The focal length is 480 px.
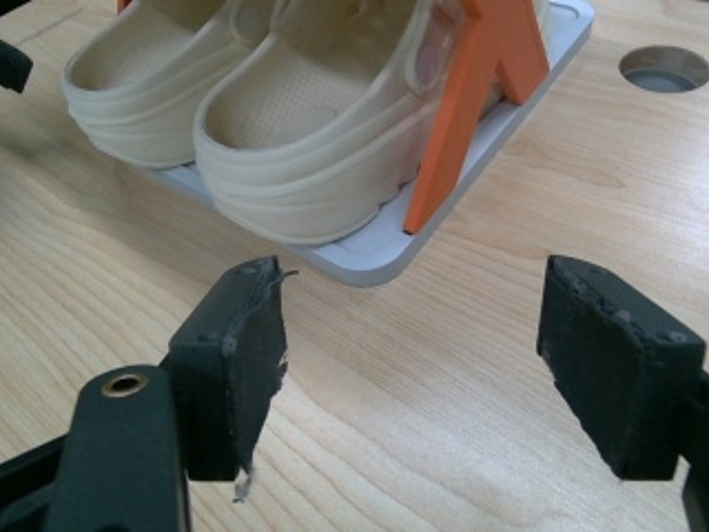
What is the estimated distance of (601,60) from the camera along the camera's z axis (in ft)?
0.965

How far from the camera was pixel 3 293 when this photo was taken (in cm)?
25.8

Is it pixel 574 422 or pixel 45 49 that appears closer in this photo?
pixel 574 422

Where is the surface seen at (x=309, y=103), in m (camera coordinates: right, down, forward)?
(-0.022, -0.081, 0.241)

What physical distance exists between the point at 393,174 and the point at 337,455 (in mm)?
122

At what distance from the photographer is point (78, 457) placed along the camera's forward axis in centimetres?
5.5

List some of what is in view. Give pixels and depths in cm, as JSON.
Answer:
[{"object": "orange uprights", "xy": [470, 100], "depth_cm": 20.3}]

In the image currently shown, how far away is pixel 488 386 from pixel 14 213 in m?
0.289

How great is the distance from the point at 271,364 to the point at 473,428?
114mm

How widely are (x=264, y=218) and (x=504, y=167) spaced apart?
0.131m

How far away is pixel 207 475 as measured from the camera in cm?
7.4

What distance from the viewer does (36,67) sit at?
0.404 m

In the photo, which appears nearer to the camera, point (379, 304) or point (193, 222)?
point (379, 304)

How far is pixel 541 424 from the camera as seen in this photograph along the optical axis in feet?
0.569

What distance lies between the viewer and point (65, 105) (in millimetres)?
362

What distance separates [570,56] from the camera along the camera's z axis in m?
0.295

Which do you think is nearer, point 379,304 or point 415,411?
point 415,411

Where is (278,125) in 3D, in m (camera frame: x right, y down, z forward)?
(-0.036, -0.068, 0.233)
